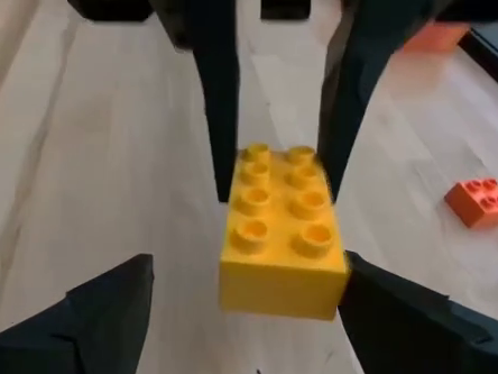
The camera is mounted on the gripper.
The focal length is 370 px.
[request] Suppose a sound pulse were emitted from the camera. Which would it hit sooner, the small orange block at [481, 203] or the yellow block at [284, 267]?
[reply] the yellow block
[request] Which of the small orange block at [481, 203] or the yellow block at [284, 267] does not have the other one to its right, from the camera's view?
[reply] the small orange block
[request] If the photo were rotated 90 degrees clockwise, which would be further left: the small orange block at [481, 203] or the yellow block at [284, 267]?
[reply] the yellow block
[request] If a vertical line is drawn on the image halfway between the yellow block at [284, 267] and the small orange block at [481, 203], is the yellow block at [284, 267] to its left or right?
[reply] left
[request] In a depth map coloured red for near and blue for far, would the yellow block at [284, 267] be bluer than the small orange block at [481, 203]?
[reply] no
